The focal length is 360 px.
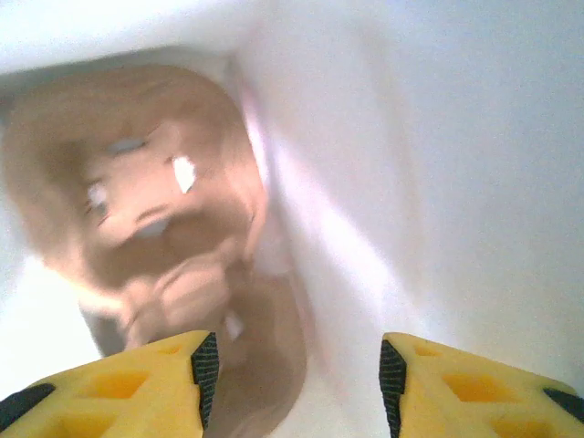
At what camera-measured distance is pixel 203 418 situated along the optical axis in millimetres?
83

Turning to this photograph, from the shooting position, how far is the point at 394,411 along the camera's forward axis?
0.266ft

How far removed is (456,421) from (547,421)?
1.4cm

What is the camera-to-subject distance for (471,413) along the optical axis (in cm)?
5.5

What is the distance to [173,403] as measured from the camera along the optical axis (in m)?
0.065

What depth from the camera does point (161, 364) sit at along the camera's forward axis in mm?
71

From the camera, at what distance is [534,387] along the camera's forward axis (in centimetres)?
6.2

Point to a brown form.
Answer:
[156,211]

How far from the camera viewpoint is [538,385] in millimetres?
62

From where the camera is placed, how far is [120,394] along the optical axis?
0.233ft

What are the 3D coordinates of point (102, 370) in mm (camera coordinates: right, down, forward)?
(-37, 30, 69)

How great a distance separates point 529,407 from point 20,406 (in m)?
0.082

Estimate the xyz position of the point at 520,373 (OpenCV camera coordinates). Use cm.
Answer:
(4.3, 2.9, 6.7)

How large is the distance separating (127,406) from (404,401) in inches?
2.12
